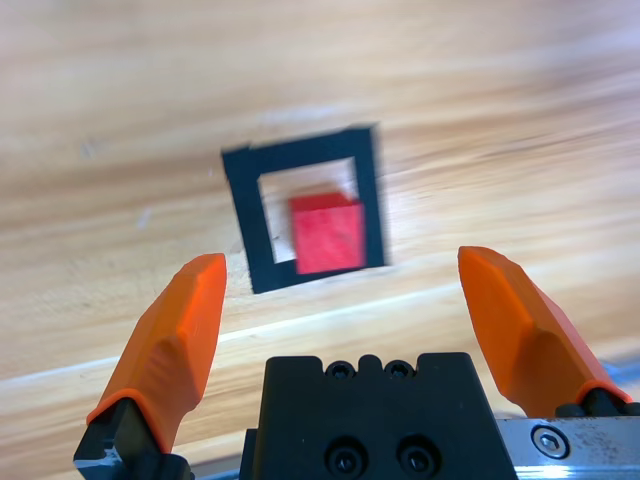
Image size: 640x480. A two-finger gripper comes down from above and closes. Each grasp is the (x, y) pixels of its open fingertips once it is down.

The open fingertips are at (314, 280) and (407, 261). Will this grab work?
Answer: No

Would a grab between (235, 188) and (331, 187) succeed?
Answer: No

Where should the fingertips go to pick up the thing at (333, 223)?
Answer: [[274, 229], [365, 223]]

